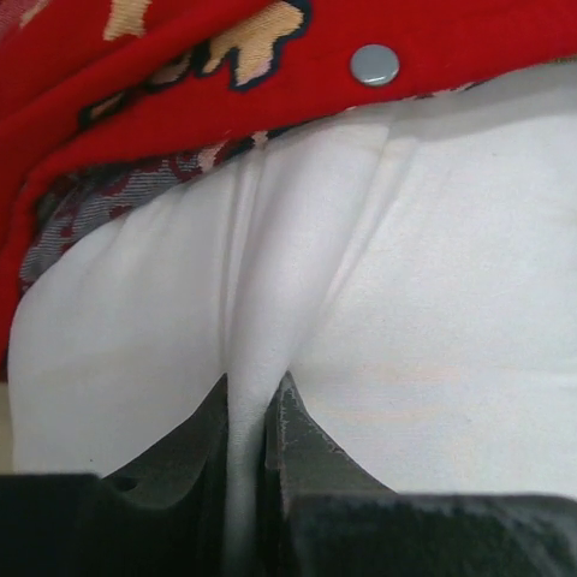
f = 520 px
[request] How wide does the hand have to open to take the grey snap button at [374, 59] in centimeters?
[reply] Roughly 1.4cm.
[request] Estimate the true distance between the red fabric at [201, 105] and the white fabric at [381, 257]. (in centimeters)
[reply] Roughly 7.1cm.
